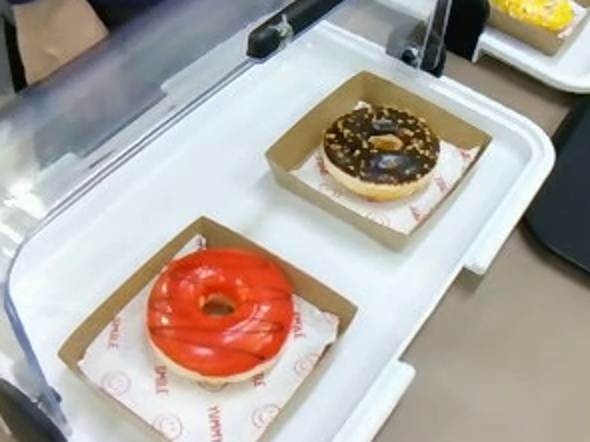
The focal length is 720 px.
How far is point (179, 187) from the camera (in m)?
0.547
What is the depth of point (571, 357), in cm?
51.0
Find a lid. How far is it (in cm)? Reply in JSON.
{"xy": [5, 181], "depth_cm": 32.1}
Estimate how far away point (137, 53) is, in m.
0.375
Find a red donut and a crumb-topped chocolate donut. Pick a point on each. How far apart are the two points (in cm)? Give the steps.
Red donut: pixel (219, 313), depth ≈ 45.3 cm
Crumb-topped chocolate donut: pixel (379, 151), depth ≈ 56.3 cm
Difference across the image ≈ 16.1 cm
Depth difference = 56.3 - 45.3 = 11.0 cm
Straight-line distance = √(difference across the image² + depth difference²) = √(16.1² + 11.0²) = 19.5 cm
